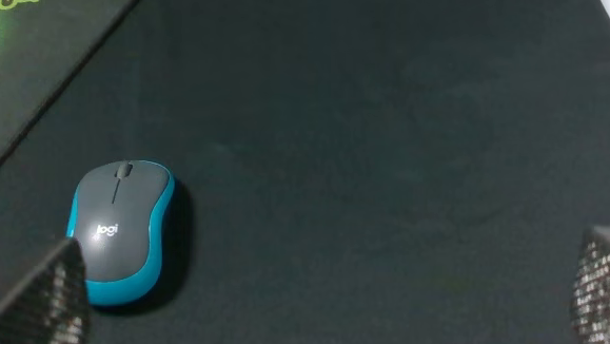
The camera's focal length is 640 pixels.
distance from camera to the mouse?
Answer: approx. 0.365 m
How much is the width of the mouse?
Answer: approx. 0.055 m
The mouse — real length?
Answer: approx. 0.087 m
